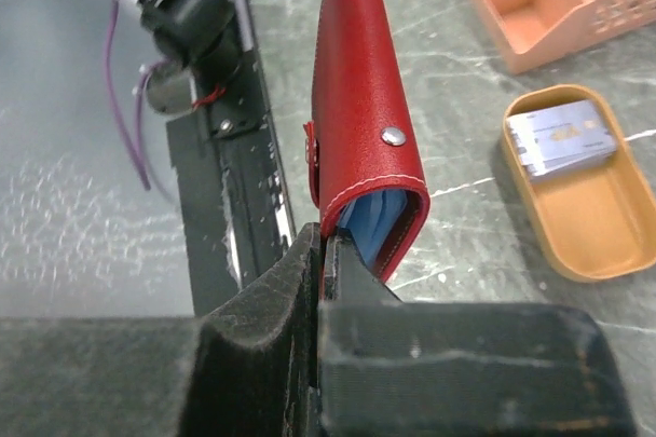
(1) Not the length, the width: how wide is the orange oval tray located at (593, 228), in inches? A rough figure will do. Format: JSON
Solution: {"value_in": 4}
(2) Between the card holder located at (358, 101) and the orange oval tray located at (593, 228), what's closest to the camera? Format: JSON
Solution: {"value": "card holder"}
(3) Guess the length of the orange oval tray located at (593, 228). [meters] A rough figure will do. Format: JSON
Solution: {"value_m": 0.19}
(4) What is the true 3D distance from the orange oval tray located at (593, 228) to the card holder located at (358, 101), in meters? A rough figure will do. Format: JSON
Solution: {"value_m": 0.40}
